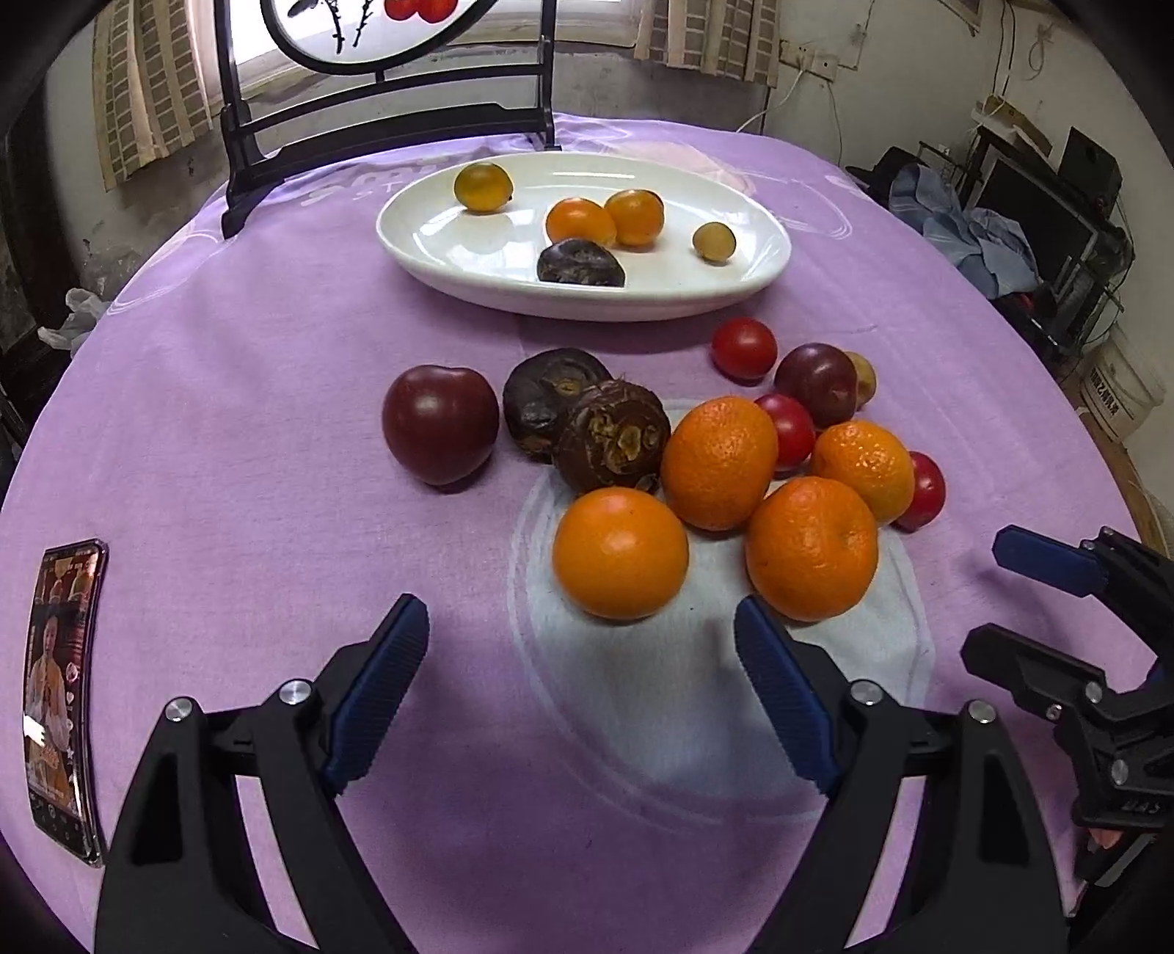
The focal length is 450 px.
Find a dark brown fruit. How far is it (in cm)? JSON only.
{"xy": [540, 392], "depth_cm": 15.5}
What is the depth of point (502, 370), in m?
0.190
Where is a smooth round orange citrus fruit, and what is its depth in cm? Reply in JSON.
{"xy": [621, 548], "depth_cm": 11.3}
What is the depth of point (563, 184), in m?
0.306
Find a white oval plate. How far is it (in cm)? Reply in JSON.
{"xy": [483, 260], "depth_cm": 23.7}
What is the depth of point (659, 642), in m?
0.130
